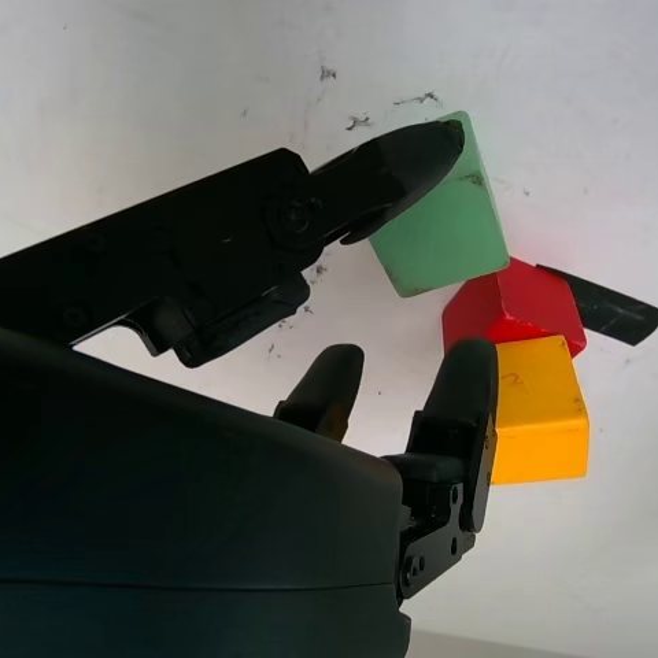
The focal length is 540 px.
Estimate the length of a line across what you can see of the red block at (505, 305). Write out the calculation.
Real size ≈ 6.5 cm
Opposite edges: (448, 302), (578, 309)
Size in the image = √((578 − 448)² + (309 − 302)²) = 130 px
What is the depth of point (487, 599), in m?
0.629
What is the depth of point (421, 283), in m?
0.219
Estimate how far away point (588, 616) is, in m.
0.660
